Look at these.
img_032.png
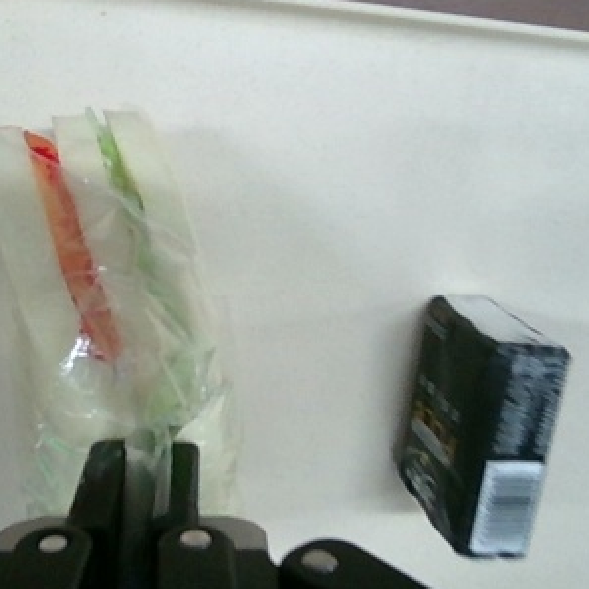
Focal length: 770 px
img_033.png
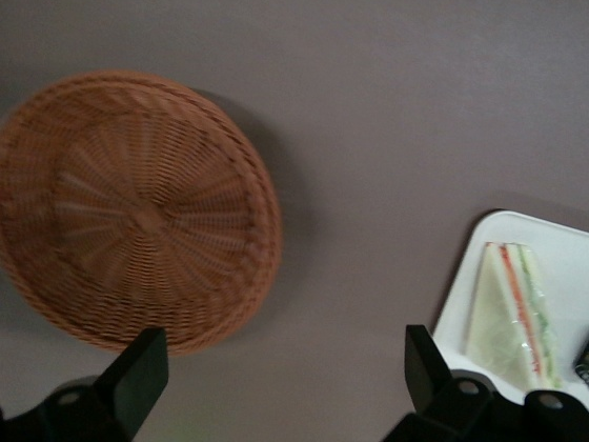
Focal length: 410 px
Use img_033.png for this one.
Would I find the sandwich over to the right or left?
right

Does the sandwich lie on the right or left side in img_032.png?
left

